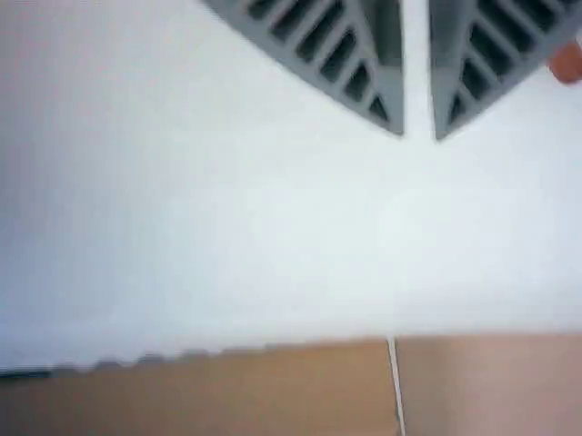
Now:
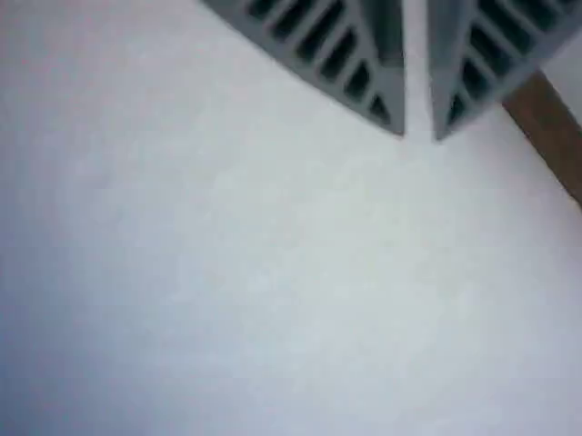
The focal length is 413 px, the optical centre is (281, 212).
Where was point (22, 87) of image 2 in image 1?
[69, 200]
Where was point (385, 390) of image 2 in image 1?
out of view
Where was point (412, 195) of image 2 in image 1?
[387, 293]
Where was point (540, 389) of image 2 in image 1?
out of view
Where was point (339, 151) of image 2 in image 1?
[327, 254]
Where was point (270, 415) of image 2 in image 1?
out of view
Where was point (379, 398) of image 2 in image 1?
out of view
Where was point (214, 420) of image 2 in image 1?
out of view
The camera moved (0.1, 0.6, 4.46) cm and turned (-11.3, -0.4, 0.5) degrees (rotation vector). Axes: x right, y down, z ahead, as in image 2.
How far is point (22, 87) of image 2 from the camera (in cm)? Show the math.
Same point in image 1: (69, 200)
Lens distortion: small
Corrected for the turn = (69, 200) rotated by (11.3, 0.4, -0.5) degrees = (67, 119)
Parallax in x = 67 - 22 = 45 px
Pixels from centre = 67 - 281 = -214 px
Depth = (focal length * move right - pixels from centre * move ahead) / parallax = (413 * 0.1 - (-214) * 4.46) / 45 = (41.3 - (-954.44)) / 45 = 995.74 / 45 = 22.1 cm
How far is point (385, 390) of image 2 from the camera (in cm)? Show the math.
Same point in image 1: out of view, so can't triangulate
Depth by eye: about 15.9 cm
